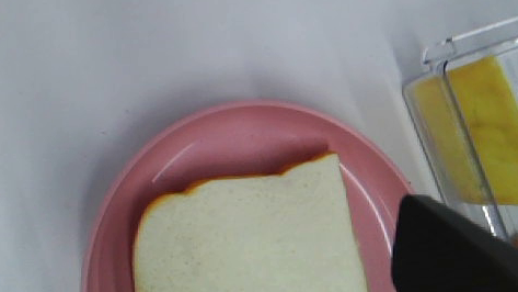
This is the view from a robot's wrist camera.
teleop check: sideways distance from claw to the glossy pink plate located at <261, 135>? 4.7 cm to the right.
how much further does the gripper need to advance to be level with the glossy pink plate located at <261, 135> Approx. 20.2 cm.
